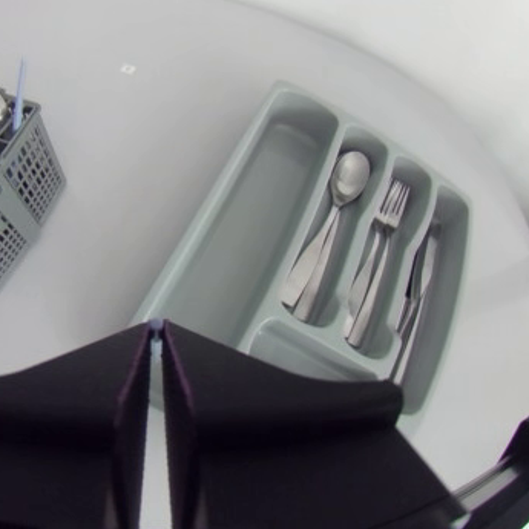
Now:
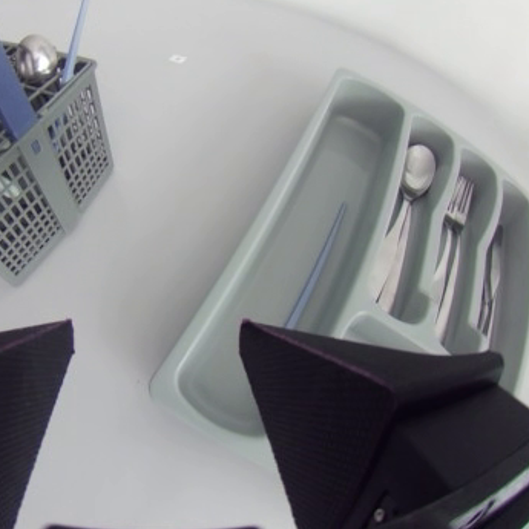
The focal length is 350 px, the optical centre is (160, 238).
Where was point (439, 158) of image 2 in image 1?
[373, 164]
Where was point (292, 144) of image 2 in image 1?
[230, 154]
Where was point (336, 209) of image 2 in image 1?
[266, 215]
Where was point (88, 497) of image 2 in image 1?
hidden
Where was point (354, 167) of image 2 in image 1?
[288, 174]
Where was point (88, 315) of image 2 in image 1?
[55, 311]
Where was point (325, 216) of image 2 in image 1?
[255, 223]
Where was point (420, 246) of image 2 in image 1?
[344, 250]
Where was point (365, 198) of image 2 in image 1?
[295, 205]
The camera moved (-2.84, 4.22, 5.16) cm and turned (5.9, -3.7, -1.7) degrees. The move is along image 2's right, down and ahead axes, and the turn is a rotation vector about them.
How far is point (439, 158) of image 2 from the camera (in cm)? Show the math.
Match in image 1: (373, 164)
Lens distortion: too large to triangulate
Depth by eye: about 27.4 cm
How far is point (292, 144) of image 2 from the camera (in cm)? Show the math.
Match in image 1: (230, 154)
Lens distortion: too large to triangulate
Depth by eye: about 32.6 cm
